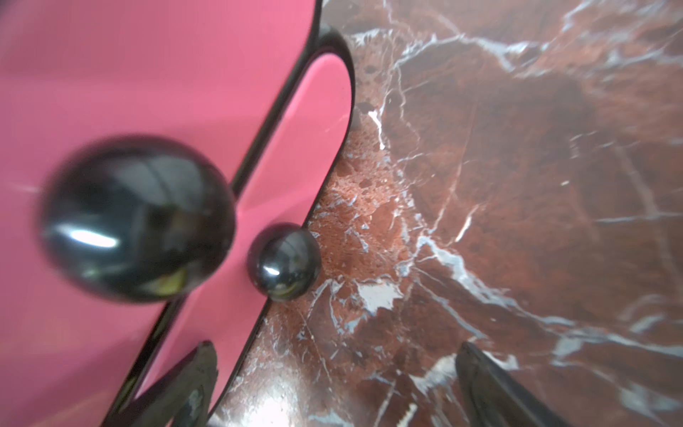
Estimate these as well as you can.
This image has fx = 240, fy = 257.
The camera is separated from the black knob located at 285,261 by 9 cm.
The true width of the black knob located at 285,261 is 3 cm.
